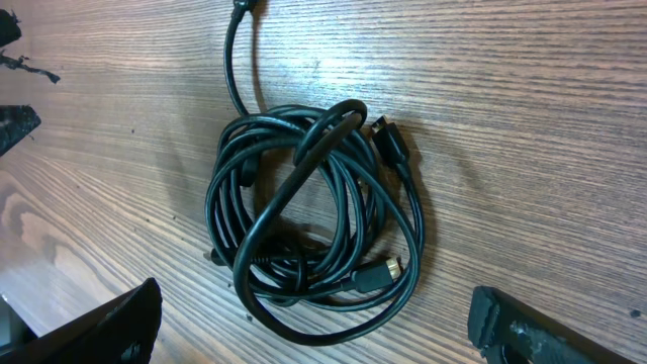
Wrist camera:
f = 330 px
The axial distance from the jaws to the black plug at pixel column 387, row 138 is 0.09 m.
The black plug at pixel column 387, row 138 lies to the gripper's right.
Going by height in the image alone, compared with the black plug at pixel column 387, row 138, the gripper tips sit lower.
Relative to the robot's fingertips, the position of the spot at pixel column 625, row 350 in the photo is lower.
